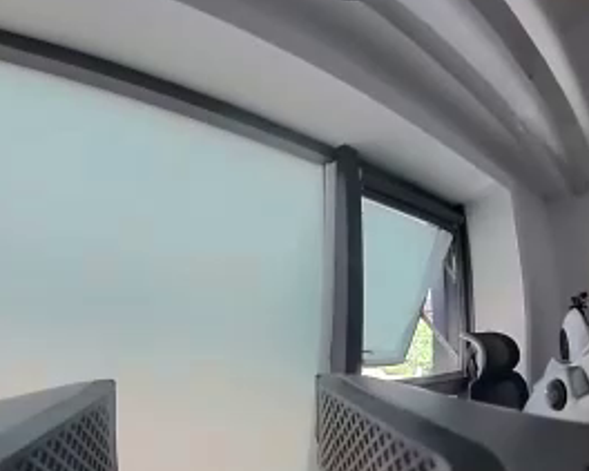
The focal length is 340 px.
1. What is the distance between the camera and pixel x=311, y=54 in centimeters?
approximately 80.9 centimetres
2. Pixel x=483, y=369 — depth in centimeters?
approximately 94.0 centimetres
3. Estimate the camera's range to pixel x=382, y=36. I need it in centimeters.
approximately 96.8 centimetres
